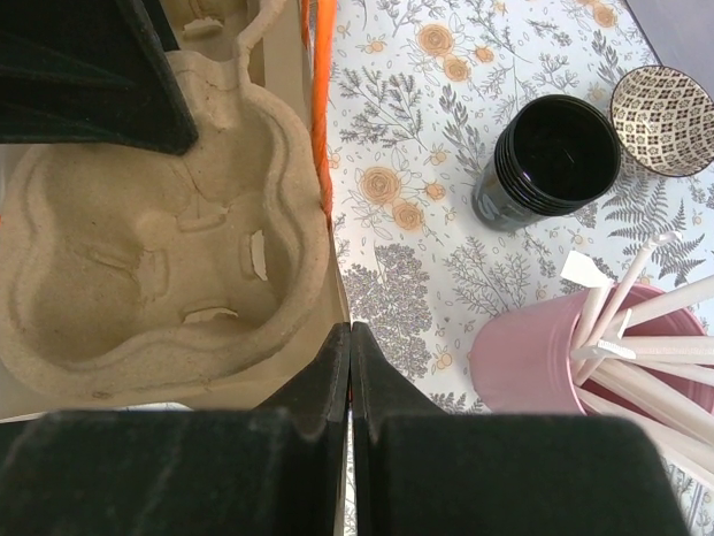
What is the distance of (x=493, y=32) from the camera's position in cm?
50.2

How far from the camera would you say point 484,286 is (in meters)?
0.437

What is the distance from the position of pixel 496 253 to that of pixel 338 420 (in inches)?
15.70

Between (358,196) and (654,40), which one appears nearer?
(358,196)

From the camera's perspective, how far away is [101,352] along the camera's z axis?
0.153m

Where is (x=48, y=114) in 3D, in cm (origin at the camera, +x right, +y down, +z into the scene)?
(-8.8, -4.4, 12.7)

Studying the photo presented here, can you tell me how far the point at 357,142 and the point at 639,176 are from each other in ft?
0.913

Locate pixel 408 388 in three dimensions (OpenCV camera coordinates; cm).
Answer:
(1.0, 2.4, 9.1)

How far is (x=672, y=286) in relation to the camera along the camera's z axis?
46.2cm

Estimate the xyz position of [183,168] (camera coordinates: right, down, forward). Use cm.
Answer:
(-6.6, -3.8, 17.2)

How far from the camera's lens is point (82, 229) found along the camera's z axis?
160 millimetres

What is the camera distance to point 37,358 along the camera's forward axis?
0.130 metres

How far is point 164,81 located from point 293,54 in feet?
0.185

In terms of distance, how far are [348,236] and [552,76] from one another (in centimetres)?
29.6

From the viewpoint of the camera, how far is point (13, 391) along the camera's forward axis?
14.7 cm

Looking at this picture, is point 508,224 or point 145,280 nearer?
point 145,280

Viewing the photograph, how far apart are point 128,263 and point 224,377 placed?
2.83 inches

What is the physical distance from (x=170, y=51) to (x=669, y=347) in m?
0.332

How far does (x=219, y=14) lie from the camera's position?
0.723ft

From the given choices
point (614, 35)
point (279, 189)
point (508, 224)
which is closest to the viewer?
point (279, 189)

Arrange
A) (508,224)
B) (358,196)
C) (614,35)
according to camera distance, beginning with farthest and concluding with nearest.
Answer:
(614,35)
(358,196)
(508,224)

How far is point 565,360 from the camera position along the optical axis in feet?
0.891
